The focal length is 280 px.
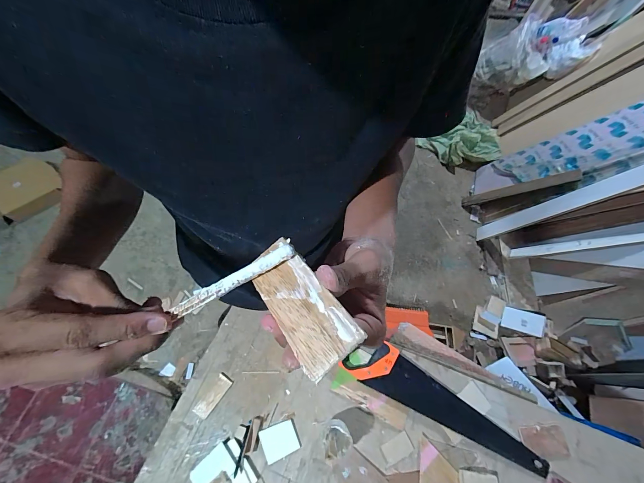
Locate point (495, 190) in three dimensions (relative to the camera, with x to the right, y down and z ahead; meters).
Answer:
(1.015, -0.300, 1.634)

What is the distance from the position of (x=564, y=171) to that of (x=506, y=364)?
0.949m

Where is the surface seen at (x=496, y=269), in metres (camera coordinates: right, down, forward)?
(0.982, 0.157, 1.576)

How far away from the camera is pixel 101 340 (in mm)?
174

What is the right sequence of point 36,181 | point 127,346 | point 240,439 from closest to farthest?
1. point 127,346
2. point 240,439
3. point 36,181

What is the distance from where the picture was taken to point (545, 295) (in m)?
1.513

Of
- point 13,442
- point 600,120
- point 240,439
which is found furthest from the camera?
point 600,120

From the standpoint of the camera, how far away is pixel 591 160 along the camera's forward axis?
4.134ft

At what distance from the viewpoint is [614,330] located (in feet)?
4.004

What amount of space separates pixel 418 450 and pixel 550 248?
1324 mm

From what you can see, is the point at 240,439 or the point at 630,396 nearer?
the point at 240,439

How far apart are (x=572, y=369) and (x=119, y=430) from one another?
6.457 feet

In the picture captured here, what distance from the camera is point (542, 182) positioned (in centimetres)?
141.0

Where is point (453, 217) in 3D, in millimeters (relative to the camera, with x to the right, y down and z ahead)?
(800, -148, 1705)

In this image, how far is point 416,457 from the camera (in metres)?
0.618

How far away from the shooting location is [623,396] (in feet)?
3.747

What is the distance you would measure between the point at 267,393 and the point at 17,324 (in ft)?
1.917

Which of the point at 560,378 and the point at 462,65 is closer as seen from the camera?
the point at 462,65

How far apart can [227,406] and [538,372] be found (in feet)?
4.610

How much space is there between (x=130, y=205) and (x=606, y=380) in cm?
183.1

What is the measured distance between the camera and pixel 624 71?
1364 millimetres

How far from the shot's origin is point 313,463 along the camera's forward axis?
0.608 metres

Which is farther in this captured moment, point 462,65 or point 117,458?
point 117,458
